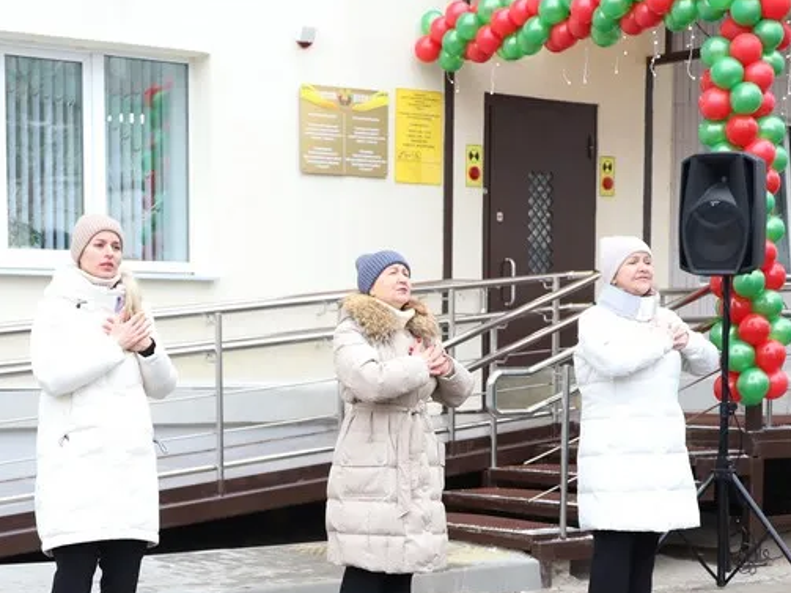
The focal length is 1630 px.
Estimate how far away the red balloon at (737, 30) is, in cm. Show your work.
Opposite edges: (719, 29), (753, 29)
Real size ~ 18.8 cm
Size in pixels = 753 - 719 = 34 px
Distance from the camera = focal length * real size / size in pixels = 1630 * 18.8 / 34 = 901.3 cm
